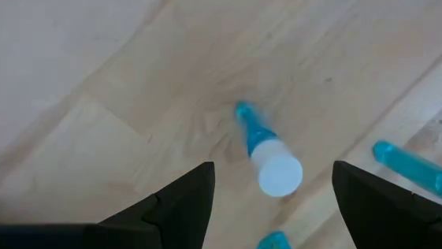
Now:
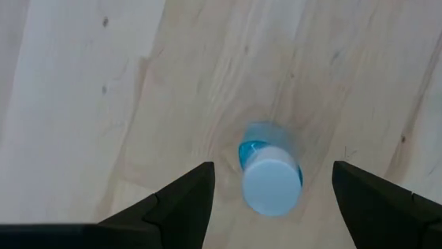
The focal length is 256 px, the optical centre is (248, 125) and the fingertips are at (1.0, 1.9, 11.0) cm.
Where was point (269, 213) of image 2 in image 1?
[274, 194]
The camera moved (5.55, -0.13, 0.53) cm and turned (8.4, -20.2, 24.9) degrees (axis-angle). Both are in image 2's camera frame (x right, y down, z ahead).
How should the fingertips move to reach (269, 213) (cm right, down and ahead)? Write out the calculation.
Match in image 1: (274, 194)
Lens distortion: small
Corrected for the turn = (274, 194) rotated by (-8.4, 20.2, -24.9) degrees = (417, 205)
Disparity in x = 417 - 269 = 148 px
Pixels from centre = 417 - 248 = 169 px
Depth = (focal length * move right - pixels from centre * move ahead) / disparity = (256 * 5.55 - 169 * 0.53) / 148 = (1420.8 - 89.57) / 148 = 1331.23 / 148 = 9.0 cm
Right of the camera = (x - centre x) * depth / focal length = (269 - 248) * 9.0 / 256 = 0.7 cm
Down from the camera = (y - centre y) * depth / focal length = (213 - 125) * 9.0 / 256 = 3.1 cm
Offset = (right, down, depth) - fingertips = (0.7, 3.1, 9.0) - (1.0, 1.9, 11.0) = (-0.3, 1.2, -2.0) cm
Would closing now pinch that exact spot? yes
